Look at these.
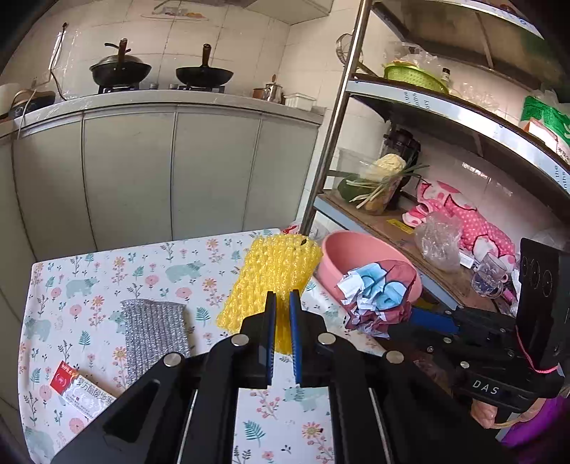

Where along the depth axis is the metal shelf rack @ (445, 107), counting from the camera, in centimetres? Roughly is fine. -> Maybe 32 centimetres.
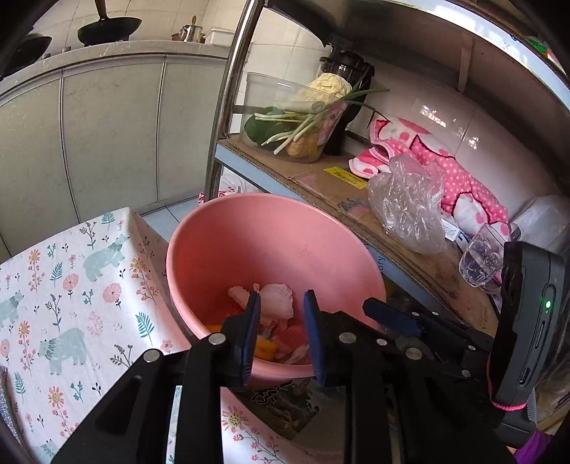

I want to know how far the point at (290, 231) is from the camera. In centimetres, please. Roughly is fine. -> Looks like 32 centimetres.
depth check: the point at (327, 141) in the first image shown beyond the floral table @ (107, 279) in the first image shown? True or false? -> true
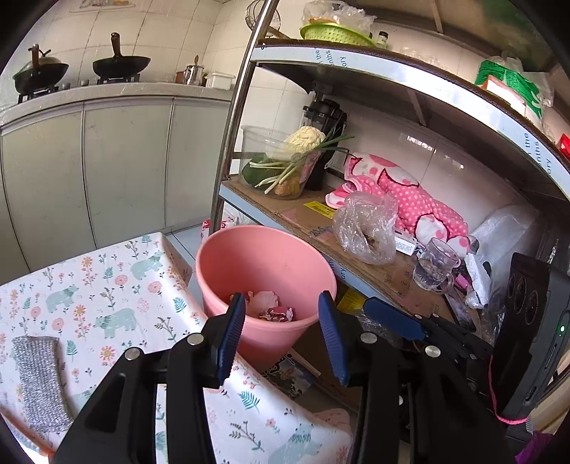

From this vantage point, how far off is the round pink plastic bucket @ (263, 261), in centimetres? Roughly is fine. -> About 45 centimetres from the camera.
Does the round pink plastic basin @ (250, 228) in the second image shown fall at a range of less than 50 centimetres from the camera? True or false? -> true
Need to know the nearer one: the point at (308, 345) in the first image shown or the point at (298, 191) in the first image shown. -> The point at (308, 345) in the first image shown is nearer the lens.
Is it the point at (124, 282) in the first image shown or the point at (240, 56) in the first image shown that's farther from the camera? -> The point at (240, 56) in the first image shown is the farther one.
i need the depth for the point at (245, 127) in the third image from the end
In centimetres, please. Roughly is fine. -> The point at (245, 127) in the third image from the end sits about 89 centimetres away.
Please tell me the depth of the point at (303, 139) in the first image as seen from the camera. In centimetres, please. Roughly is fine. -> 111 centimetres, roughly.
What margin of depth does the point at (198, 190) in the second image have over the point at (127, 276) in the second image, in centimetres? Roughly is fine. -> The point at (198, 190) in the second image is 89 centimetres farther back.
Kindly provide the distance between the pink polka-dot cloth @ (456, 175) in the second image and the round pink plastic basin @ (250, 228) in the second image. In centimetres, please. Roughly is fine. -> Around 48 centimetres.
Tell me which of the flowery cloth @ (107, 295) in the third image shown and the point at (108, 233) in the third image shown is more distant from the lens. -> The point at (108, 233) in the third image shown sits farther back.
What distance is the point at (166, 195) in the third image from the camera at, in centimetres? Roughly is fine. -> It's 94 centimetres away.
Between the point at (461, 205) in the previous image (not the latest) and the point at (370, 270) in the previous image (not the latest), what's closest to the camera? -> It's the point at (370, 270) in the previous image (not the latest).
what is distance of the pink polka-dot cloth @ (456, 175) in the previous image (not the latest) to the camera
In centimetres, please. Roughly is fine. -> Somewhere near 38 centimetres.
